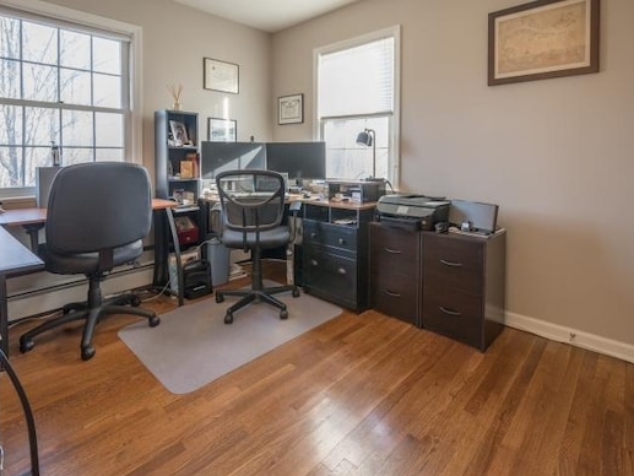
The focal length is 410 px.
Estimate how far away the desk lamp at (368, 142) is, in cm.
320.9
